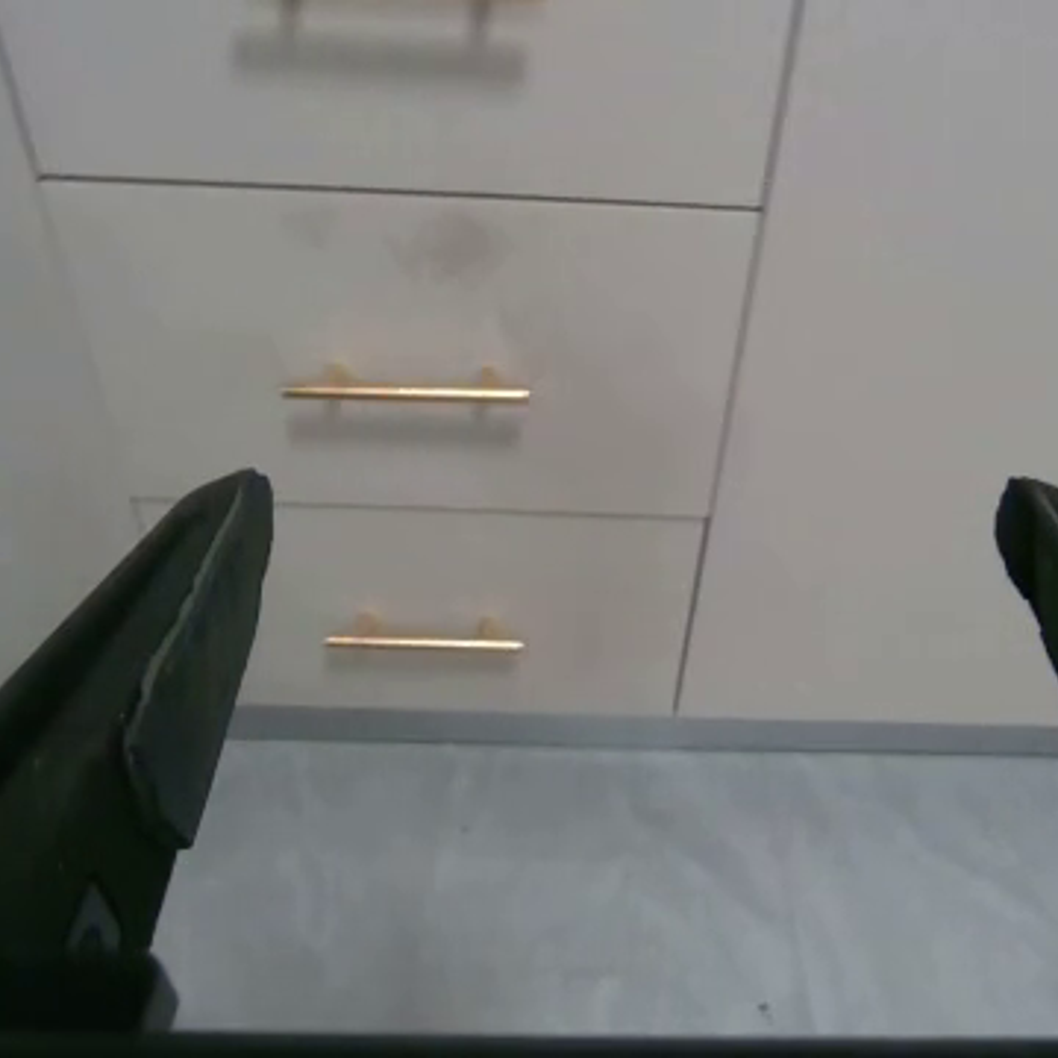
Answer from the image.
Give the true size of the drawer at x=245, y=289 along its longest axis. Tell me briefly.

Around 40.3 cm, longest side.

